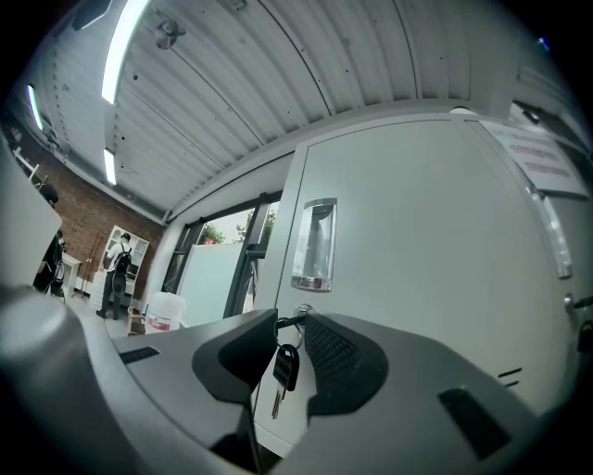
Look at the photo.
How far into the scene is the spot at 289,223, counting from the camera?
Roughly 16.9 cm
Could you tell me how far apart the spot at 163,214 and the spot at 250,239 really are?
Roughly 371.2 cm
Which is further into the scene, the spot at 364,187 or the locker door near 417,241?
The spot at 364,187
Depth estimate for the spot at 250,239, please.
Roughly 130.8 cm
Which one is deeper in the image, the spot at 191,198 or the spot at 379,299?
The spot at 191,198
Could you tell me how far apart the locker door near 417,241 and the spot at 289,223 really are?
Roughly 13.2 cm
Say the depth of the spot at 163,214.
Roughly 305.9 cm
